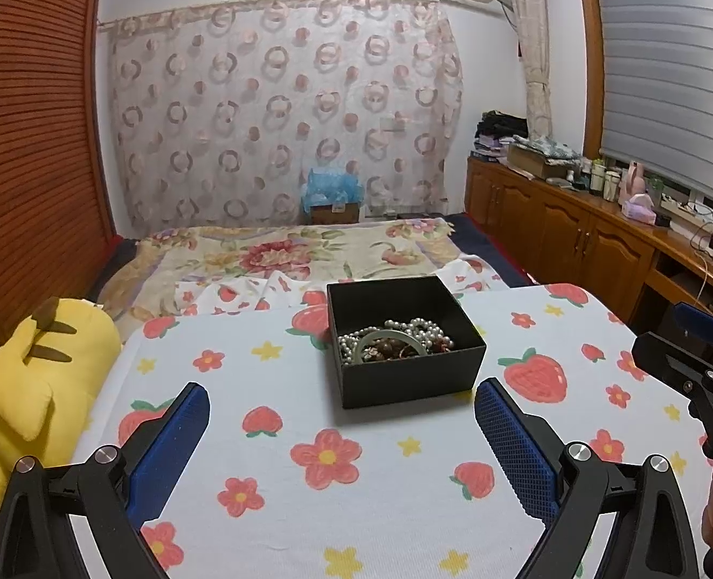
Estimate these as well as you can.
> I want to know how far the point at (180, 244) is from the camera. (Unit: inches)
The depth is 47.2 inches.
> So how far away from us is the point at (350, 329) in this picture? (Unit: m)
The depth is 0.374 metres.
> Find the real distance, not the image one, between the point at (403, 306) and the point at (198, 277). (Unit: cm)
Just about 88.0 centimetres.
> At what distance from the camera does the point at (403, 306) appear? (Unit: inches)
14.8 inches.
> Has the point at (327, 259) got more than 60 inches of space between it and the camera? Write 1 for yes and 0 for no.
0
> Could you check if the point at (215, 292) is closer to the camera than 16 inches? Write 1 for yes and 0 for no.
0
